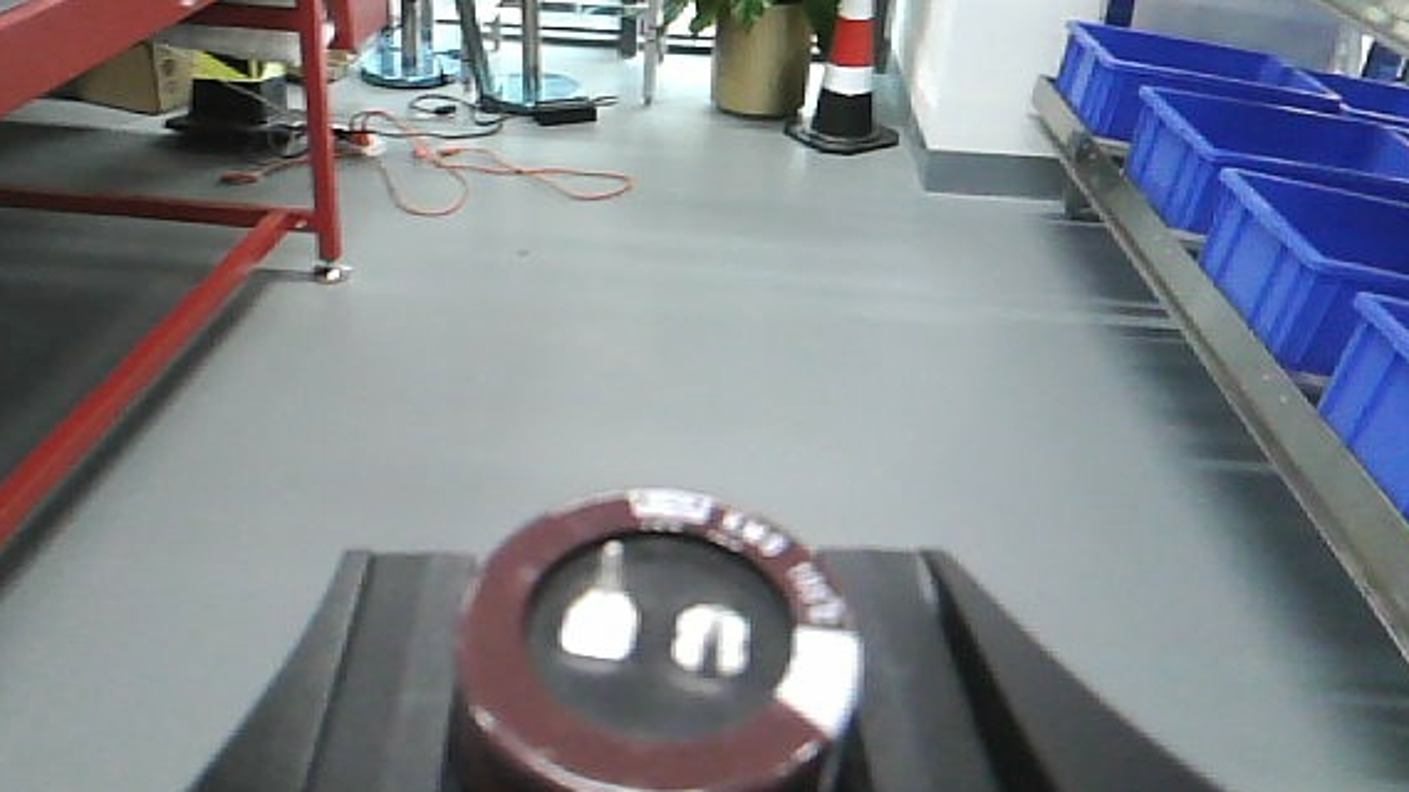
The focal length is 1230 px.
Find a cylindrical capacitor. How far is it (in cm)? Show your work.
Location: (657, 649)
Edge pixels: (461, 714), (850, 714)
Span in pixels = 850 - 461 = 389 px
Physical span ~ 2.7 cm
Distance from the camera = focal length * physical span / span in pixels = 1230 * 2.7 / 389 = 8.5 cm
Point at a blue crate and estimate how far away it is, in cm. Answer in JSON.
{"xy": [1296, 248], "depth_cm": 156.7}
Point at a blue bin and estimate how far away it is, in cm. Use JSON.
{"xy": [1378, 402], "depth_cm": 138.6}
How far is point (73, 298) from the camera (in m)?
2.384
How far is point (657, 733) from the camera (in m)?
0.084
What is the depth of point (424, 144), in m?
3.095
